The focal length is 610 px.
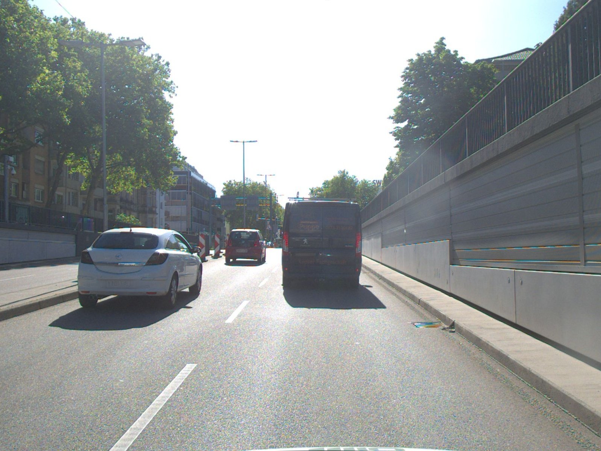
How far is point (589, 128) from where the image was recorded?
6.26 meters

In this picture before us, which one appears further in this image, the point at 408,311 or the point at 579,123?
the point at 408,311

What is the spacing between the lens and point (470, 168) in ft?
34.6

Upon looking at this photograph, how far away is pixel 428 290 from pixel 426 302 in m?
1.79

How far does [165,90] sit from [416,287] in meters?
52.8

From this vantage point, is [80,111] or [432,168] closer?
[432,168]

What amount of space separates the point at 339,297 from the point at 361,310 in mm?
2150

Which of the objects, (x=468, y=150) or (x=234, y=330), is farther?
(x=468, y=150)

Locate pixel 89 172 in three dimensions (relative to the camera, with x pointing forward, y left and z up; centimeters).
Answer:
(6271, 2147, 514)

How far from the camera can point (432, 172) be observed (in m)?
15.4

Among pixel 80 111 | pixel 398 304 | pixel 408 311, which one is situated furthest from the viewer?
pixel 80 111

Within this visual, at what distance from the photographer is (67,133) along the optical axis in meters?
44.0

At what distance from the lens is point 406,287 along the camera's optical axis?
14.4 meters

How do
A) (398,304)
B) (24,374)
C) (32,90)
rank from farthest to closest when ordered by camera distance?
1. (32,90)
2. (398,304)
3. (24,374)

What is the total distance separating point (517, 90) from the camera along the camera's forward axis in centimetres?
900

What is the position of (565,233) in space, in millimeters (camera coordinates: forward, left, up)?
(6972, -3091, -88)

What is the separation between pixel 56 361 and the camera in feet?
22.6

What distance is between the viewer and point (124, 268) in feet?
33.5

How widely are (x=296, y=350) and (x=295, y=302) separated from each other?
483cm

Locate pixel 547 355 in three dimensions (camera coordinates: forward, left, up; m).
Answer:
(6.53, -2.70, -1.35)

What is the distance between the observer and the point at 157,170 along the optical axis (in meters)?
61.8

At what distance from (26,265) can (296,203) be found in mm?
18873

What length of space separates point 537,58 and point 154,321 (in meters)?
6.91
